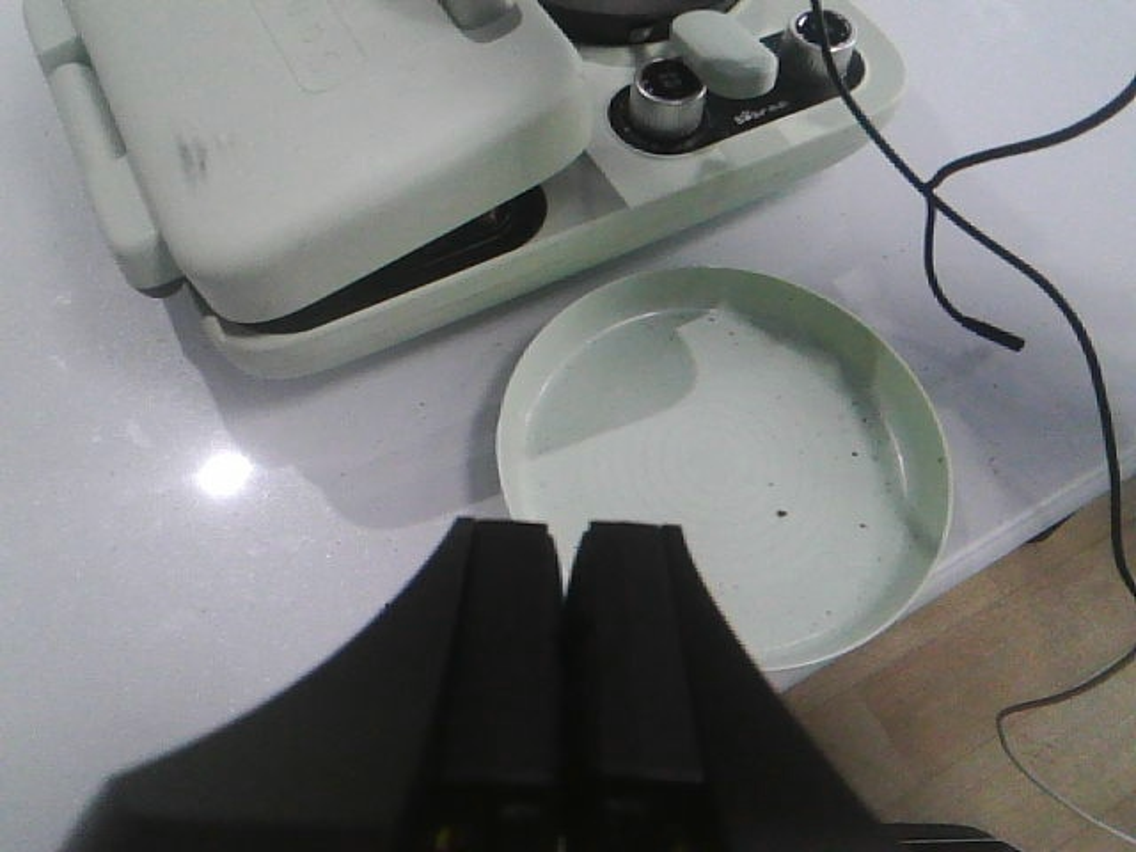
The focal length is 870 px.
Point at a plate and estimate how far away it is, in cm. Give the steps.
Pixel: (723, 403)
Opposite edges: (530, 347), (935, 556)
Size in pixels = sqrt((935 - 530)^2 + (556 - 347)^2) = 456 px
True size ≈ 18.4 cm
Distance = focal length * true size / size in pixels = 870 * 18.4 / 456 = 35.1 cm
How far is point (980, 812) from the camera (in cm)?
103.7
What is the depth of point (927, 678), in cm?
111.7
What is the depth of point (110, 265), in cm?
41.8
